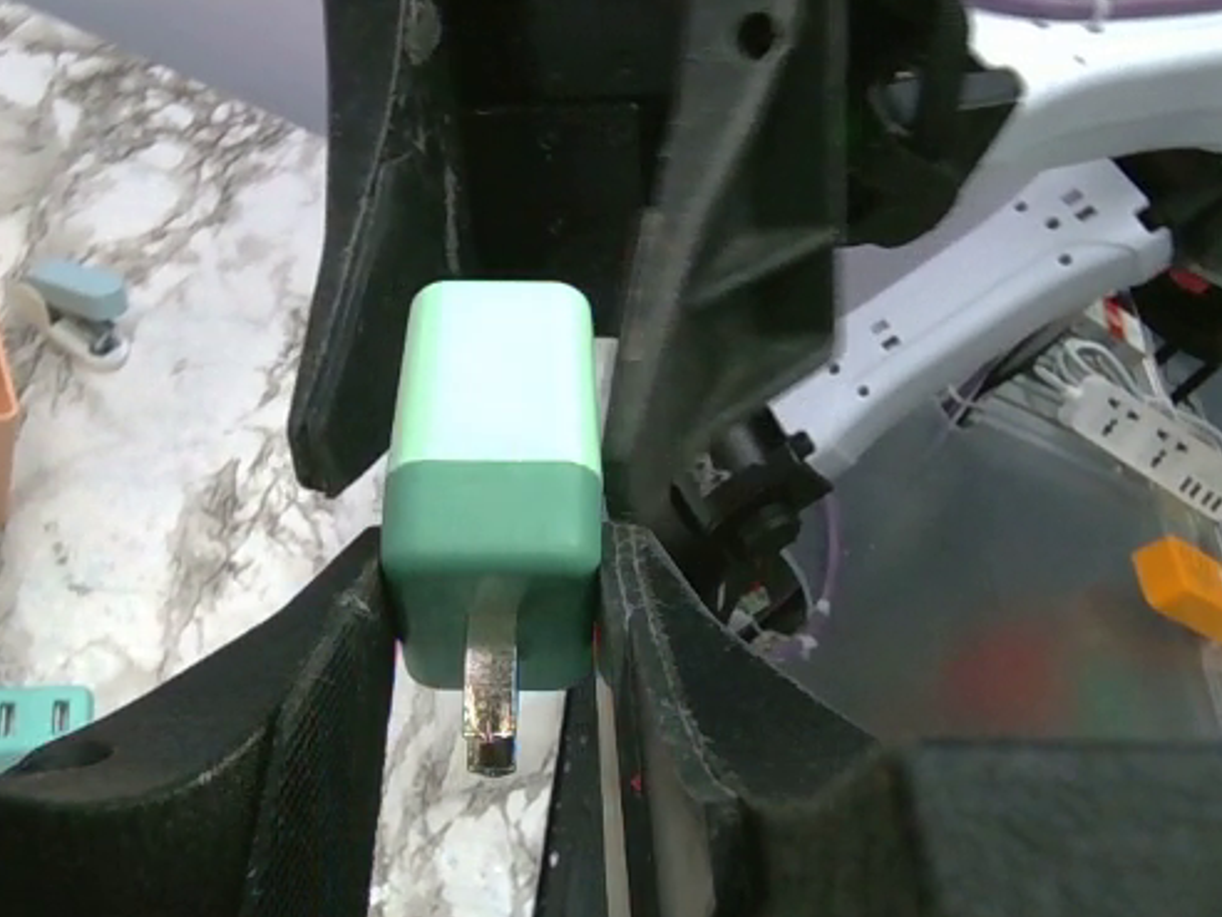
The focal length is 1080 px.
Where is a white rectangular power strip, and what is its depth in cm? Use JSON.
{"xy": [1108, 416], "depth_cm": 91.5}
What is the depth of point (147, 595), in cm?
51.6
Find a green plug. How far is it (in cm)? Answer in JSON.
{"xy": [493, 513], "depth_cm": 12.7}
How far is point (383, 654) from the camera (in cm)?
12.3
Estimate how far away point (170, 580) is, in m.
0.525
